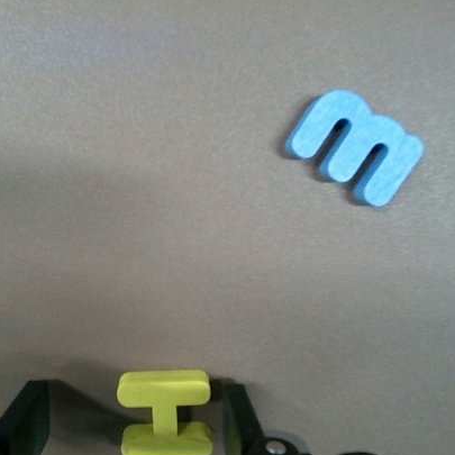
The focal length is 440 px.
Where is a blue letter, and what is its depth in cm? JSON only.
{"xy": [356, 147], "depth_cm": 13.0}
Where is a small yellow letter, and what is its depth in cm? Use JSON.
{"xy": [162, 415], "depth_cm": 14.6}
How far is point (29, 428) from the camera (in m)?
0.138
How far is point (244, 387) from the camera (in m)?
0.150
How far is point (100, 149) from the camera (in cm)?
13.9
